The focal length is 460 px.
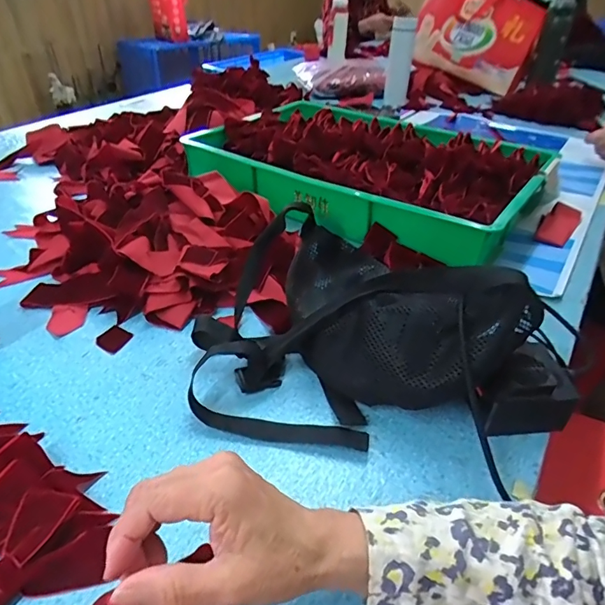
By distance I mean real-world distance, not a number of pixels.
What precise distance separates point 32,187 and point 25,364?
476 mm

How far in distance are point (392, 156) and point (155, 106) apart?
2.683 feet

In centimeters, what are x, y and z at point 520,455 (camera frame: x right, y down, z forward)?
(18.5, 13.0, 39.0)

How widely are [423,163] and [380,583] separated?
658 millimetres

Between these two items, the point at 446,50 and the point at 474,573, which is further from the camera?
the point at 446,50

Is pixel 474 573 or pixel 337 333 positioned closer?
pixel 474 573

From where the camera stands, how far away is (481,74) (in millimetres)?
1415

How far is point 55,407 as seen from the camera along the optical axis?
1.396ft

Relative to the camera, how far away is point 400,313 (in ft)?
1.304

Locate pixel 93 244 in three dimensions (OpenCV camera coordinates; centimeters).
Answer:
(-25.2, -7.0, 55.5)

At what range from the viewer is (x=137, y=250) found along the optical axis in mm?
537

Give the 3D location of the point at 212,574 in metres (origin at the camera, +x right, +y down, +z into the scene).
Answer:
(-0.043, 0.131, 0.221)

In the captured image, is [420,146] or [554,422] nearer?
[554,422]

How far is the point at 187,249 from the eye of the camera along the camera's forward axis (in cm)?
54.5

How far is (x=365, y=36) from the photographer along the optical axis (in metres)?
2.480

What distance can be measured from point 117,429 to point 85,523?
9.0cm

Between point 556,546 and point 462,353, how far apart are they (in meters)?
0.141

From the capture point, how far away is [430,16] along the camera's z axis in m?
1.576

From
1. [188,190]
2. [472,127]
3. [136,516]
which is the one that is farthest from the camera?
[472,127]

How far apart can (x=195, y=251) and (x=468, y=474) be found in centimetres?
37.6

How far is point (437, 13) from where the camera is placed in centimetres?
151.7

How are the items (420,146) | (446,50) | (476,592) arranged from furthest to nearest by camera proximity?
1. (446,50)
2. (420,146)
3. (476,592)

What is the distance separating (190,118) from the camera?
90.6 cm
